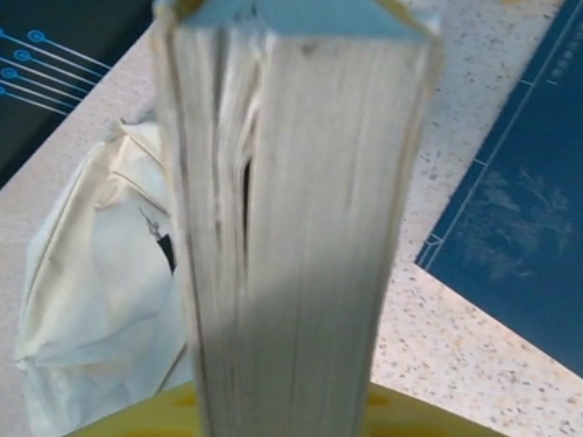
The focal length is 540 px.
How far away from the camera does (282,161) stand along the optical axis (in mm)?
46

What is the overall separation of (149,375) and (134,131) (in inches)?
8.17

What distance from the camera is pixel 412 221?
1.099 ft

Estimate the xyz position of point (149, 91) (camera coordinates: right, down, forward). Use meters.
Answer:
(-0.154, -0.137, 0.566)

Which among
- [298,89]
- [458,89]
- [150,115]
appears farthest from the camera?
[150,115]

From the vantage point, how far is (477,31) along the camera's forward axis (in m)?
0.325

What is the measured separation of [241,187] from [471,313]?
279 mm

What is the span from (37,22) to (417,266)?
1.645 ft

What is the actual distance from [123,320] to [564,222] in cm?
35.3

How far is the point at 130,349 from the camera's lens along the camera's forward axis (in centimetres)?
45.5

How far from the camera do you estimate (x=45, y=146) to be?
72.8 centimetres

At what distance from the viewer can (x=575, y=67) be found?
0.276 m

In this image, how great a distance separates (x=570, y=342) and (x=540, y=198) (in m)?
0.072

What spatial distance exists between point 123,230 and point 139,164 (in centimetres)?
6.0

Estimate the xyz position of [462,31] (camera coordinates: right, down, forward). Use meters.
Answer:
(0.106, -0.117, 0.332)

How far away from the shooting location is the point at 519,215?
0.282m

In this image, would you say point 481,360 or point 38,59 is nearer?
point 481,360

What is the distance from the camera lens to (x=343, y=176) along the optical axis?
47mm

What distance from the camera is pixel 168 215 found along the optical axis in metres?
0.444

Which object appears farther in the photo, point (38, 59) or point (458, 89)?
point (38, 59)

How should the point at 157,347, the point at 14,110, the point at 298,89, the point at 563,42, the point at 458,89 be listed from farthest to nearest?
the point at 14,110 > the point at 157,347 > the point at 458,89 > the point at 563,42 > the point at 298,89

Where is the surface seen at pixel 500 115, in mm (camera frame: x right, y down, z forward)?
(117, -58, 301)

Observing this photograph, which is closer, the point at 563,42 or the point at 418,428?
the point at 418,428
